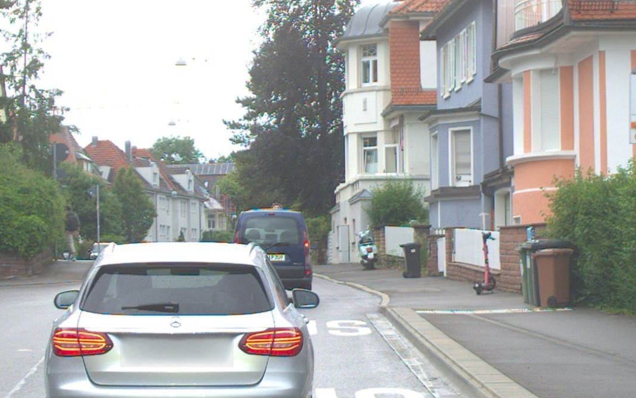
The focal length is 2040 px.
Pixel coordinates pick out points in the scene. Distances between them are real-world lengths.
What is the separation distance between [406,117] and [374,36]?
3257 mm

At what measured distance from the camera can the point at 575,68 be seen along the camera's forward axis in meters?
45.3

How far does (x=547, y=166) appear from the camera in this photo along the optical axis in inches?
1809

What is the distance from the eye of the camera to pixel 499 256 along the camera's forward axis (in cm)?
4598

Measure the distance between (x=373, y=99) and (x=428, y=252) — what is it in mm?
22708

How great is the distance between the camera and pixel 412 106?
7179 cm

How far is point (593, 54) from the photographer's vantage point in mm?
44899

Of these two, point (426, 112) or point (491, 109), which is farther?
point (426, 112)

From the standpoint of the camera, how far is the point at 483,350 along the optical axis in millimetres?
22619

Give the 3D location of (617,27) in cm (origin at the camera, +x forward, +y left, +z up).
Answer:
(4198, -612, 347)

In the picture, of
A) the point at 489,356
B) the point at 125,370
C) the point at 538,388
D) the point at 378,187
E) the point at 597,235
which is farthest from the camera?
the point at 378,187

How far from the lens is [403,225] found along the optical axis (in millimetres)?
65217

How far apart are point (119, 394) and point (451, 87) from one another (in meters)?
60.6

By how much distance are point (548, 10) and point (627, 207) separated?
15.9 metres

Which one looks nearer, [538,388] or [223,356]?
[223,356]

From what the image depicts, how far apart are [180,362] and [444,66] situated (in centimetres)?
6074

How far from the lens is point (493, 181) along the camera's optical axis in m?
58.1

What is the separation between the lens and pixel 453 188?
2367 inches

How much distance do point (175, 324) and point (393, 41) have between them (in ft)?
209

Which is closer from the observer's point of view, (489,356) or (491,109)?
(489,356)

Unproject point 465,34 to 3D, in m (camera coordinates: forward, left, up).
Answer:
(64.24, -4.64, 5.12)

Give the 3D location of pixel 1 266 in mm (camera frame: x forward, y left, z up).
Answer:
(53959, 8425, -1773)

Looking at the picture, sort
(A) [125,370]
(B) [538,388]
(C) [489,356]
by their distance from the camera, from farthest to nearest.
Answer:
(C) [489,356] → (B) [538,388] → (A) [125,370]
